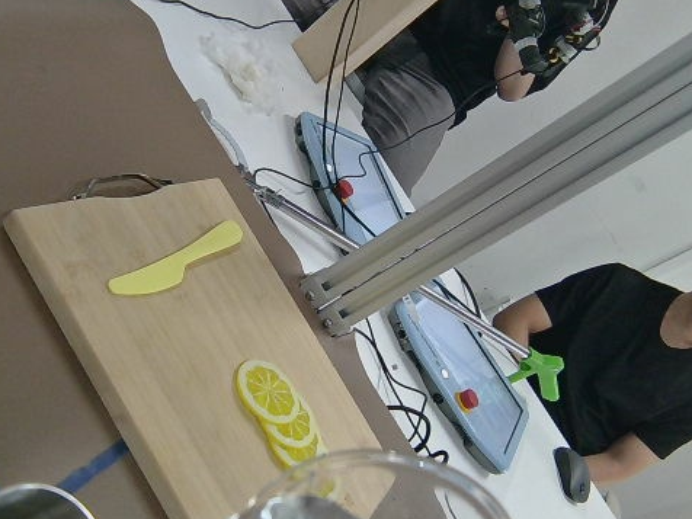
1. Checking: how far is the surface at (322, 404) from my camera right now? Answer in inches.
Roughly 23.1 inches from the viewpoint.
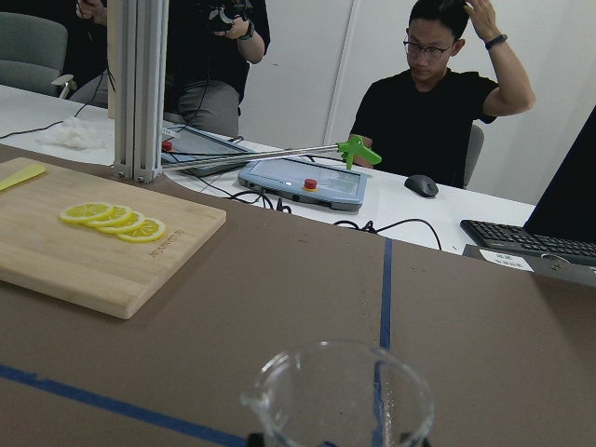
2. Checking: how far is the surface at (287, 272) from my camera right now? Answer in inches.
Roughly 20.4 inches from the viewpoint.
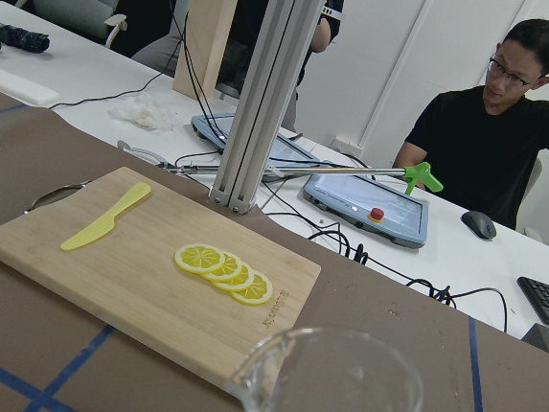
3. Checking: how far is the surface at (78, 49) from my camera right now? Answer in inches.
Roughly 53.9 inches from the viewpoint.
